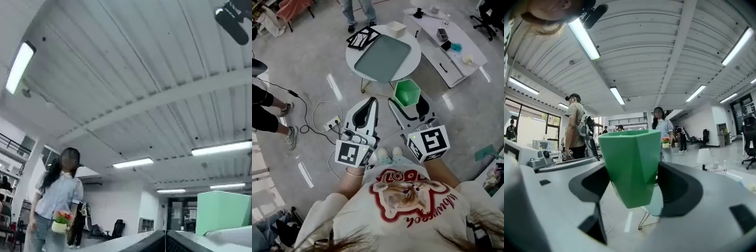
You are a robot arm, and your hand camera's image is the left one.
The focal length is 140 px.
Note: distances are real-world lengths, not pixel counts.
The point at (40, 129) and the point at (171, 82) sit about 404 cm from each other.
The point at (207, 142) has a depth from the camera of 302 cm.
distance from the point at (207, 142) to the point at (175, 102) is roughly 145 cm
Measured from the camera, the farther of the point at (93, 157) and the point at (175, 102) is the point at (93, 157).
The z-distance from the camera to the point at (93, 106) is 311 cm.
The distance from the camera to the point at (40, 129) is 432 cm.
